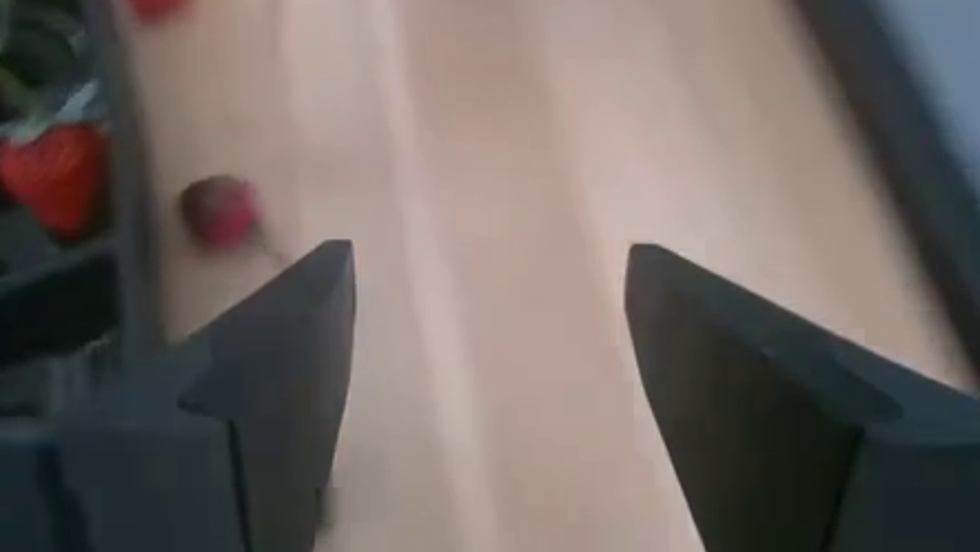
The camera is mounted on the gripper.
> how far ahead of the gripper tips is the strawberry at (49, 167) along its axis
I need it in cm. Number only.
10.5
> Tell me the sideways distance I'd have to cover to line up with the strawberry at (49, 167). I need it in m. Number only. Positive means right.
-0.122
